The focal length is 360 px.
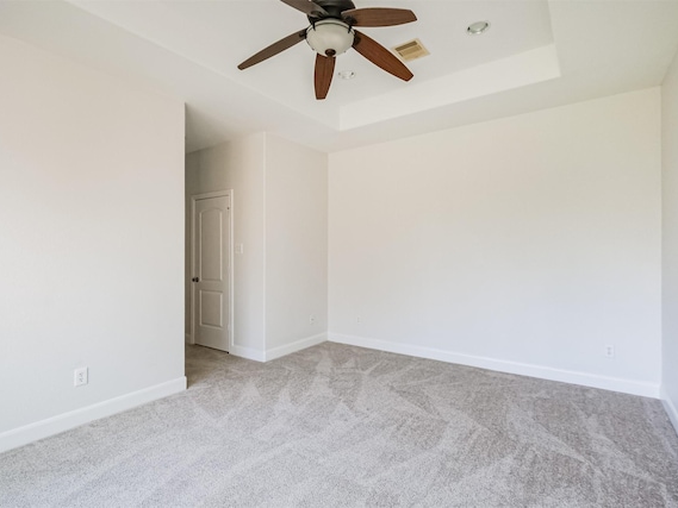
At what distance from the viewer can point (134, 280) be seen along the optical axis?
3.01 meters

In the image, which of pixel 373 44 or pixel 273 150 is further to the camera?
pixel 273 150

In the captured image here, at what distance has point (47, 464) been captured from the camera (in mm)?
2208

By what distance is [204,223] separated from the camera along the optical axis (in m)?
4.89

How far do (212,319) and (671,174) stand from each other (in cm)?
491

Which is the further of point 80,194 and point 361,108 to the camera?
point 361,108

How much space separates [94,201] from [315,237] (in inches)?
108

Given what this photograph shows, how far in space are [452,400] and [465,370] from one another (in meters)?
0.87

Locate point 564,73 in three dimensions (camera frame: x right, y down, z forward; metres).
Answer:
(1.78, -1.43, 2.88)

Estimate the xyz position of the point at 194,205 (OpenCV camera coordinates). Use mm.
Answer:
(-1976, -669, 4985)

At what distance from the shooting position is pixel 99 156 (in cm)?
278

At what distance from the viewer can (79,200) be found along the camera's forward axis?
268 cm

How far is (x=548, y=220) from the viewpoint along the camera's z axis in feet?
11.9

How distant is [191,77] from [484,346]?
3.87 meters

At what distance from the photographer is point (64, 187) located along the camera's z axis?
261 centimetres

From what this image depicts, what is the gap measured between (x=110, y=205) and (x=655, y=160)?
456 cm

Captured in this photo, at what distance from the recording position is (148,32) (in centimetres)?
240

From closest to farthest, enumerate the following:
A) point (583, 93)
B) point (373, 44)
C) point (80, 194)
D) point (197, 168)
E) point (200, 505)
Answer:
1. point (200, 505)
2. point (373, 44)
3. point (80, 194)
4. point (583, 93)
5. point (197, 168)

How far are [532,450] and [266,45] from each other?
350cm

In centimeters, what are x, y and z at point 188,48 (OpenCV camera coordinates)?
(-109, -149, 264)

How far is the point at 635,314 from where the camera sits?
127 inches

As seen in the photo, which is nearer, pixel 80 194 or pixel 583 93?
pixel 80 194

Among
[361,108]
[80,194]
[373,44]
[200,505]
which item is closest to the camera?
[200,505]
